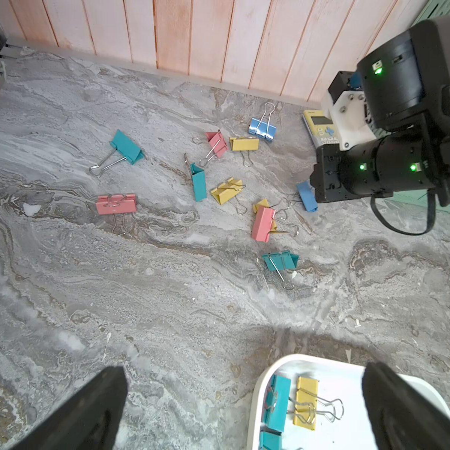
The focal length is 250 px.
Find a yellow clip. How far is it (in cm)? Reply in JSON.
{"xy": [226, 191], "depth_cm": 40.6}
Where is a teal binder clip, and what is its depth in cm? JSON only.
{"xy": [124, 146], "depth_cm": 40.5}
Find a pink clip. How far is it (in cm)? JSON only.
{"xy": [119, 203], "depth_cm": 35.7}
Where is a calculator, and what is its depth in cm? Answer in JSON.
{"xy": [321, 128], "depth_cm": 51.9}
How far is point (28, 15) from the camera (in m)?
0.44
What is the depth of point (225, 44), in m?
0.50
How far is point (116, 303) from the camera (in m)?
0.32
